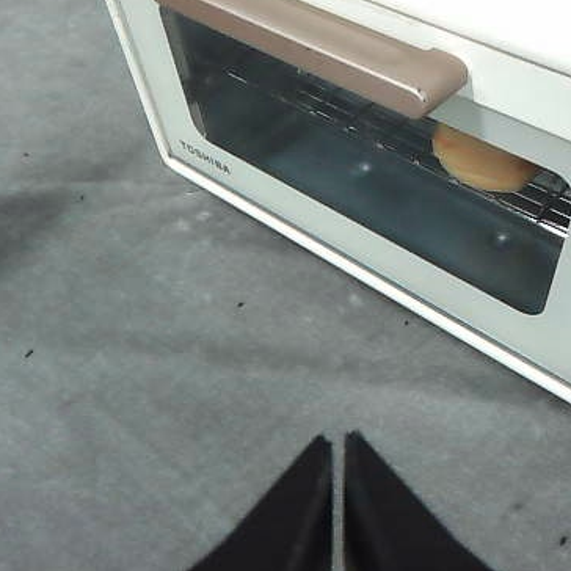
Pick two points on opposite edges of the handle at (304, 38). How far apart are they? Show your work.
Real span ≈ 2.3 cm
Opposite edges: (294, 64), (316, 9)
Apparent span = √((316 - 294)² + (64 - 9)²) = 59 px
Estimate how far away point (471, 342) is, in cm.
36.0
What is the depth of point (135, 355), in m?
0.40
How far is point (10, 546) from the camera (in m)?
0.34
